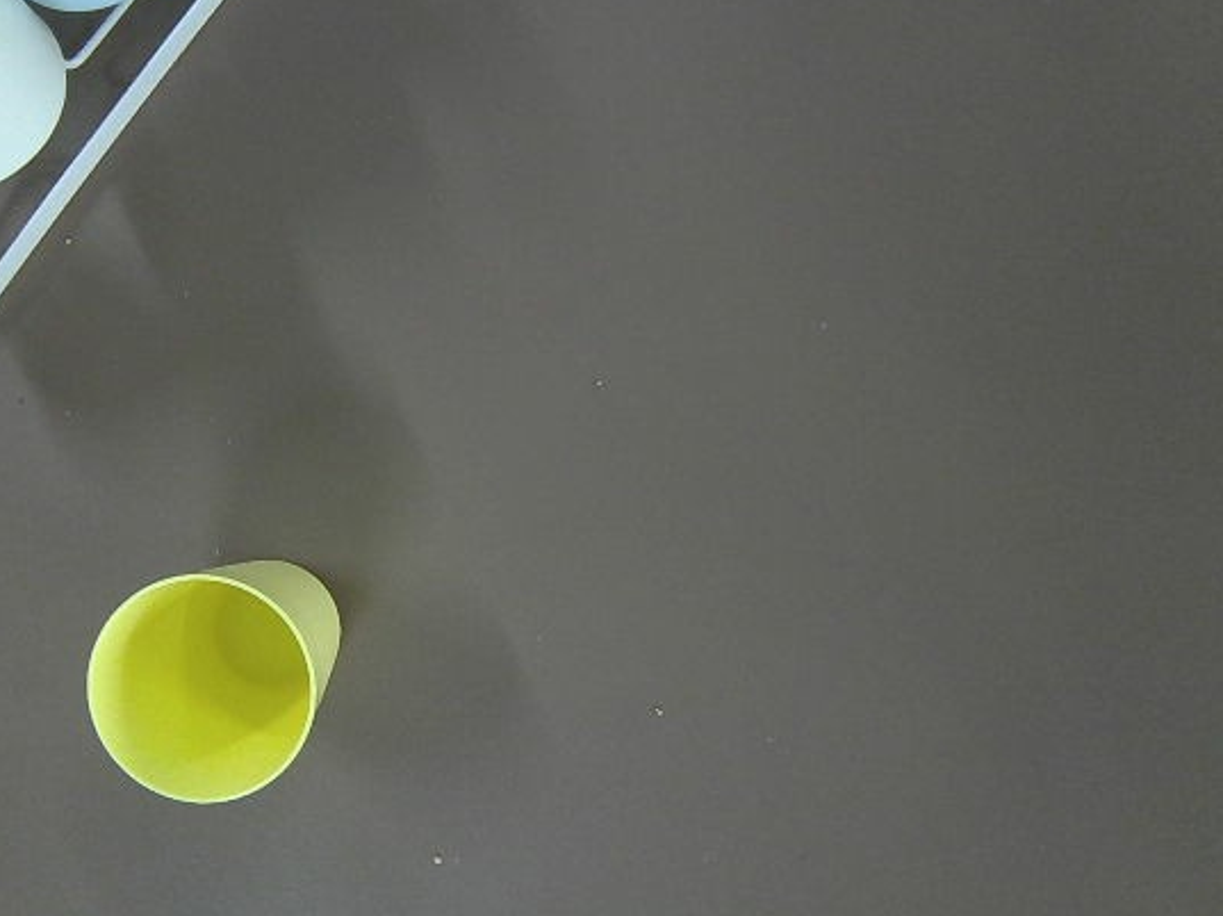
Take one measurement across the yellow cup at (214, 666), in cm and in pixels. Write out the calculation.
Real span ≈ 8.3 cm
Opposite edges: (197, 574), (239, 796)
Span in the image = √((239 - 197)² + (796 - 574)²) = 226 px
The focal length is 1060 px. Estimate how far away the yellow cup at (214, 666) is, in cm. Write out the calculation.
Distance = focal length × real span / span in the image = 1060 × 8.3 / 226 = 38.9 cm
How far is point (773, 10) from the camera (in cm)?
40.6
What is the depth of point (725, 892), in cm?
42.2
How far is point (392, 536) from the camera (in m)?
0.421
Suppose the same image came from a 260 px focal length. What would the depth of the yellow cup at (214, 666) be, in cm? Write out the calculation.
Distance = focal length × real span / span in the image = 260 × 8.3 / 226 = 9.5 cm
